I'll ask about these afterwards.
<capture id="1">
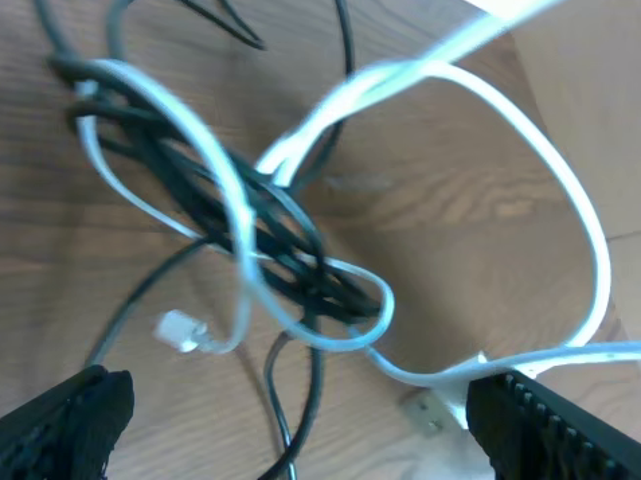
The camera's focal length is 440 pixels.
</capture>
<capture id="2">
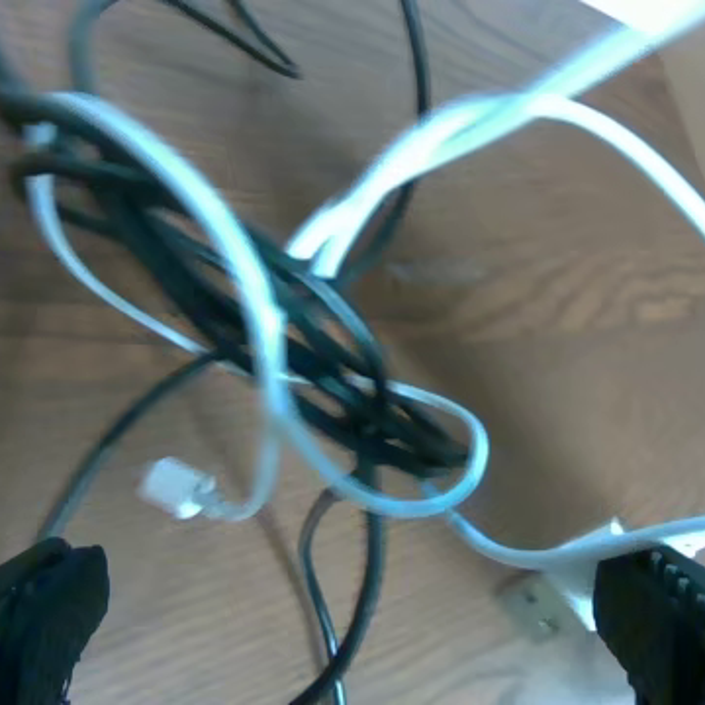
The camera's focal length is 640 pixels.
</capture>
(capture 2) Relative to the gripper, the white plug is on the left.
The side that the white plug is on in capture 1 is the left.
